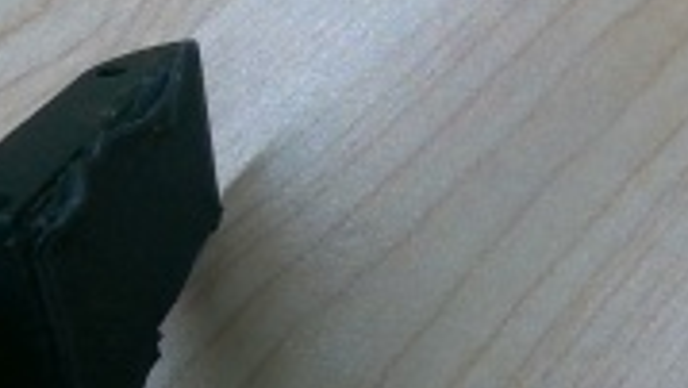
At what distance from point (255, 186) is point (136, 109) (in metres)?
0.029

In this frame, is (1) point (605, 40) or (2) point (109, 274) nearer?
(2) point (109, 274)

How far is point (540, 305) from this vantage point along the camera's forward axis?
98 mm

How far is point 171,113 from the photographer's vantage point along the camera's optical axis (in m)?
0.085

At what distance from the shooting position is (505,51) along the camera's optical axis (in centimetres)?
10.9

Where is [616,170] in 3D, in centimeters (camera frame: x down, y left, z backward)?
(-0.3, -3.4, -10.1)

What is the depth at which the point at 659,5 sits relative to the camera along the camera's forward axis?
10.8 centimetres

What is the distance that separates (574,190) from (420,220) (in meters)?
0.019

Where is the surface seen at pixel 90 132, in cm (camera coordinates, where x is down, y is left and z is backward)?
(-0.5, 2.1, -7.6)

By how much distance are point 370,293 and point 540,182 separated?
2.5 cm

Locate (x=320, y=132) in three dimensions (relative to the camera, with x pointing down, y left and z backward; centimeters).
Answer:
(-0.8, 0.3, -10.9)

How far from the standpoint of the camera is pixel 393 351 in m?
0.099

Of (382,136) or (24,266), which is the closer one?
(24,266)

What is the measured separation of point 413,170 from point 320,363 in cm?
2.5

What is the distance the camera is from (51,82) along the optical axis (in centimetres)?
11.7

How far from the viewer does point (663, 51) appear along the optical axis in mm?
106

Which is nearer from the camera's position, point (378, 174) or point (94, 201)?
point (94, 201)

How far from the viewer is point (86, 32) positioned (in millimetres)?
118

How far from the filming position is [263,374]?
10.0 cm

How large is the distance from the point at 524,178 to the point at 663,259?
1.9cm

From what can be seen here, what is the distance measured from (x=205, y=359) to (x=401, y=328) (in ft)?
0.074
